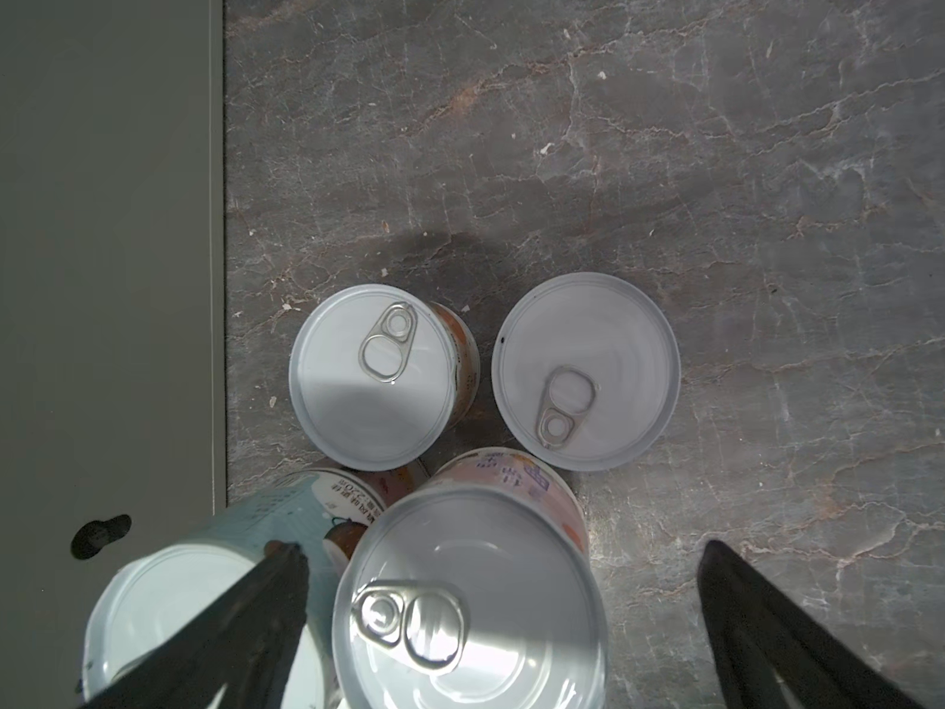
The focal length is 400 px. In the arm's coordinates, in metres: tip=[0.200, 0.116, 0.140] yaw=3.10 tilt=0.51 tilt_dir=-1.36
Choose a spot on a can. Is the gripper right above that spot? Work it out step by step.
Can: pixel (383, 356)
Going straight down, the gripper lands at: (506, 543)
Gap right in the picture: about -0.060 m
Gap up in the picture: about 0.047 m
Picture right, in the arm's axes = (cos(yaw), sin(yaw)) = (cos(3.10), sin(3.10)) = (-0.999, 0.042)
Picture up, in the arm's axes = (-sin(yaw), cos(yaw)) = (-0.042, -0.999)
Move = gap right * picture right + gap up * picture up = -0.060 * (-0.999, 0.042) + 0.047 * (-0.042, -0.999) = (0.058, -0.049) m
Goal = tip + move = (0.200, 0.116) + (0.058, -0.049) = (0.258, 0.067) m
Distance to move = sqrt(0.058^2 + (-0.049)^2) = 0.076 m
Lined up (within 0.02 m)? 0.076 >= 0.02, so no
